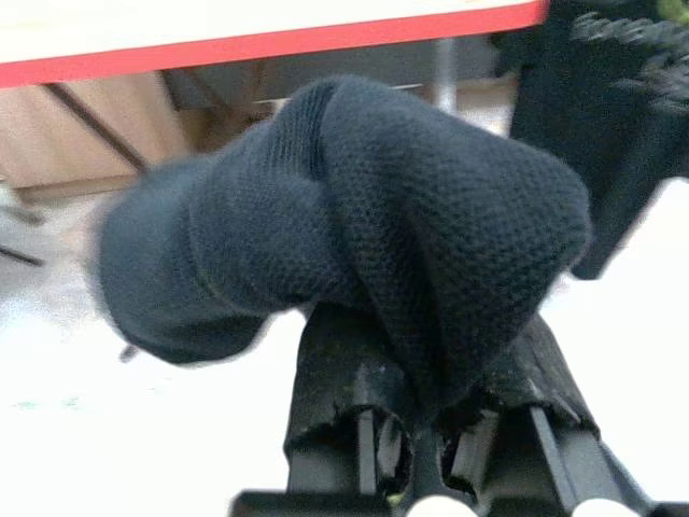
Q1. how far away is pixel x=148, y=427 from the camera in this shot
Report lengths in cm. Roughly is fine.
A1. 85 cm

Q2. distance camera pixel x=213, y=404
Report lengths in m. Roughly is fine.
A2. 0.88 m

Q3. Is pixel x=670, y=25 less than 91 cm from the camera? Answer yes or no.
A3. Yes

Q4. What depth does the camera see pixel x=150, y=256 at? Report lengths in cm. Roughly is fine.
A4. 9 cm

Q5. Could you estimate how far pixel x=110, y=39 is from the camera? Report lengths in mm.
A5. 322 mm

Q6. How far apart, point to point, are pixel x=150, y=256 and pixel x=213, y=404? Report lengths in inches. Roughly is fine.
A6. 34 in

